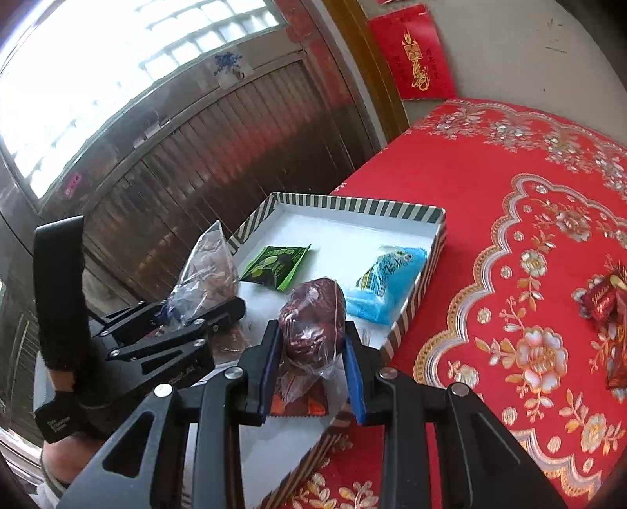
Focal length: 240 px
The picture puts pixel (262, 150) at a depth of 17.9 inches.
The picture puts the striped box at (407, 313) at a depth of 5.8 inches.
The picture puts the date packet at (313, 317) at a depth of 4.6 inches.
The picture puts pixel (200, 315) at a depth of 6.1 inches.
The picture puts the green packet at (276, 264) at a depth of 9.5 inches.
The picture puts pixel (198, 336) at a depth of 5.1 inches.
